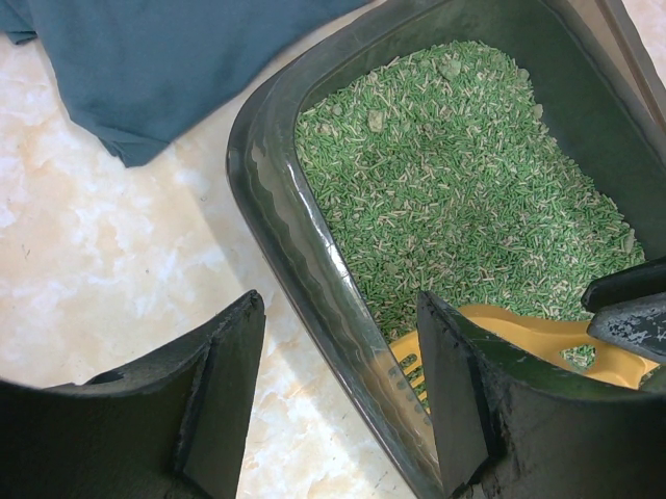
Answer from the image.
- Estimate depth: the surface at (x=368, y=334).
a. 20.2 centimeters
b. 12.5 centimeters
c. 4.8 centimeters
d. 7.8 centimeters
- a. 20.2 centimeters
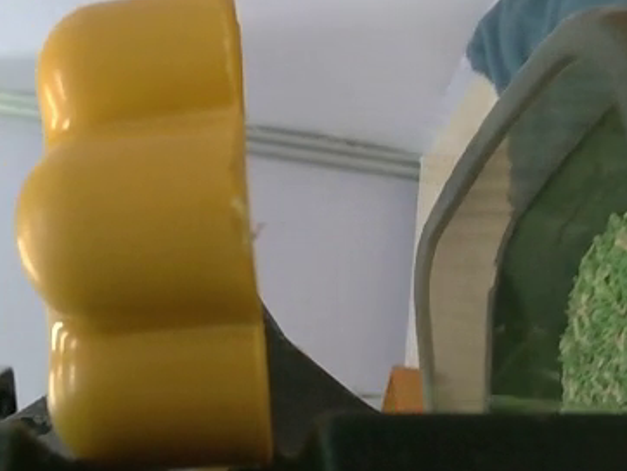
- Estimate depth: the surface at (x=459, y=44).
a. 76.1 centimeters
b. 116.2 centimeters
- a. 76.1 centimeters
